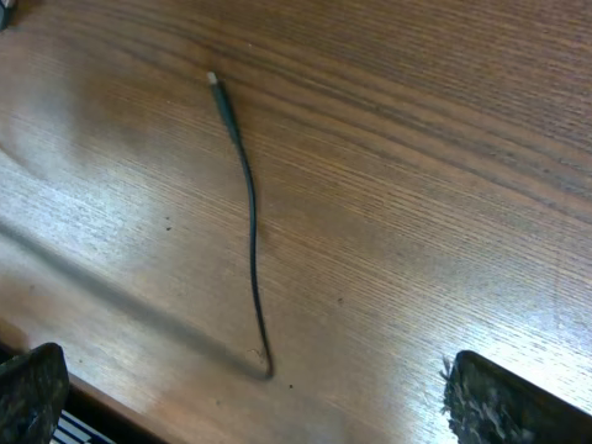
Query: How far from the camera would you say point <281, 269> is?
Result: 26.3cm or so.
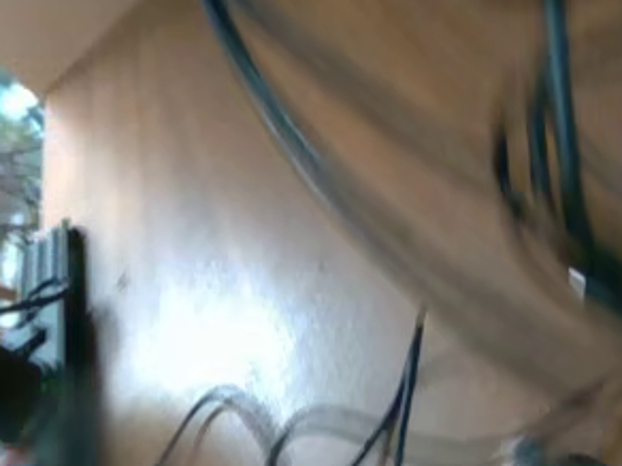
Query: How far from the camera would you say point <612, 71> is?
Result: 38.7cm or so.
